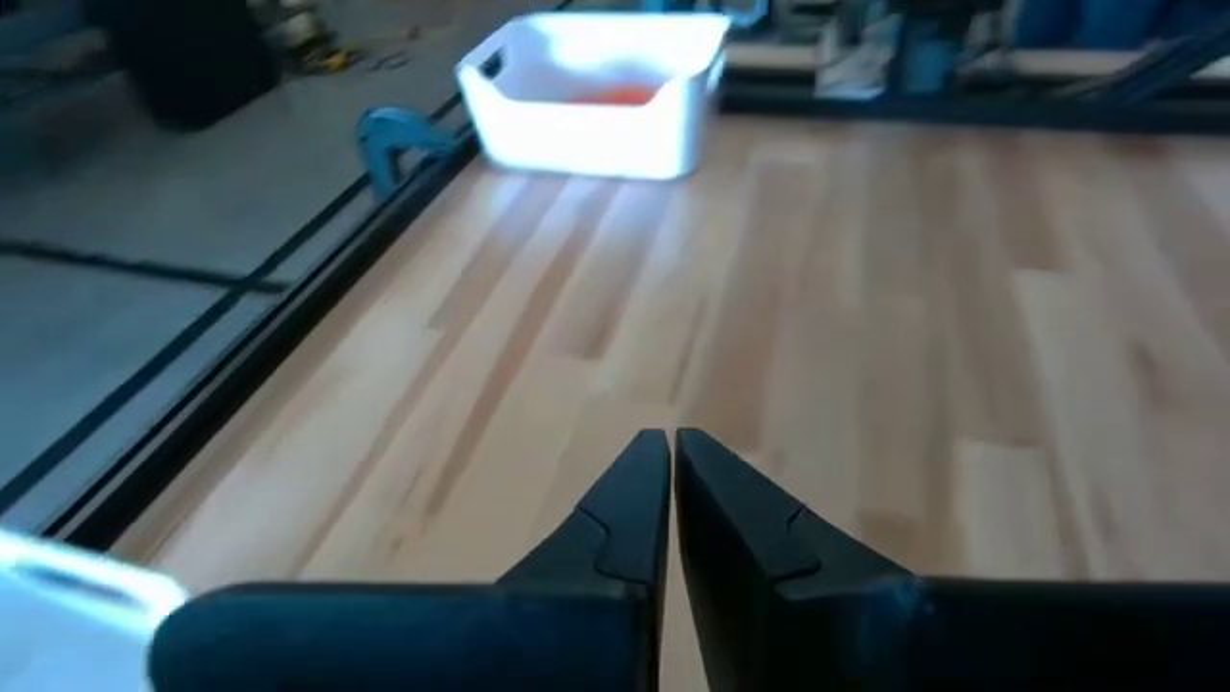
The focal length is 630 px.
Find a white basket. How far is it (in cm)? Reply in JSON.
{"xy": [569, 54], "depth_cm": 57.1}
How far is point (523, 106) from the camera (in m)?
0.47
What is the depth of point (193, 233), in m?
2.21
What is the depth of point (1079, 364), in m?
0.32
